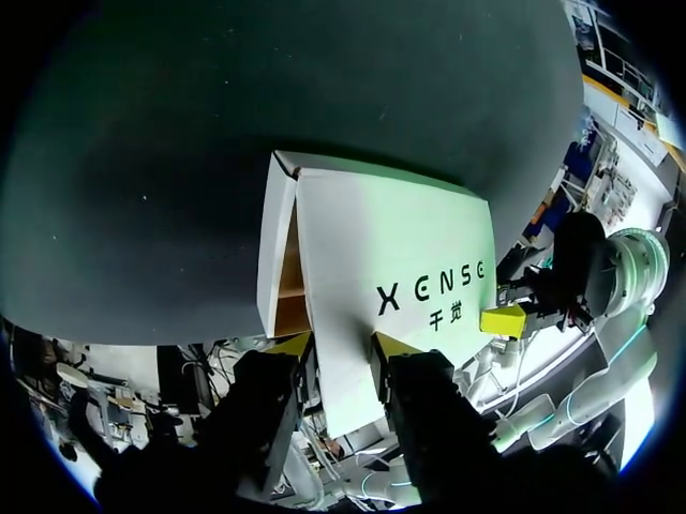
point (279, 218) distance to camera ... 10.7cm.
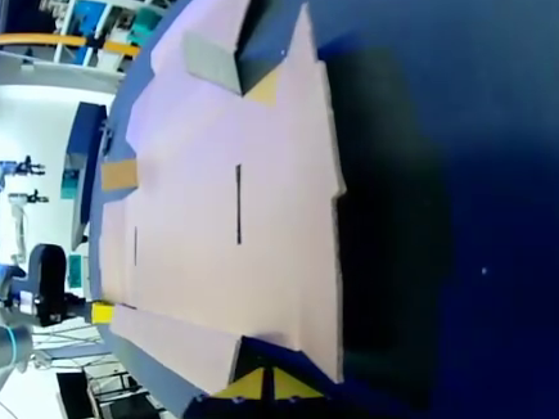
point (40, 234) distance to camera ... 207.2cm.
